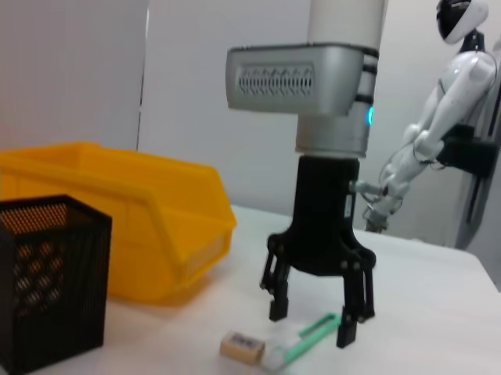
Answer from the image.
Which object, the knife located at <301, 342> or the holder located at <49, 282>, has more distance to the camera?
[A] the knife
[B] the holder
A
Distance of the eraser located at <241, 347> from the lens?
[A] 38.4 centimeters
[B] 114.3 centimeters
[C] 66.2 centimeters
A
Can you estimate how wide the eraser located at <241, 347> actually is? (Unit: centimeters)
2.2 centimeters
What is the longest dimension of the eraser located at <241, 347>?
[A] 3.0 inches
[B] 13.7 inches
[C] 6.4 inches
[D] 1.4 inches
D
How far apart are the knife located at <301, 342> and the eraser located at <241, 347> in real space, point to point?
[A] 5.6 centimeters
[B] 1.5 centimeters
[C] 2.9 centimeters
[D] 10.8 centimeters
A
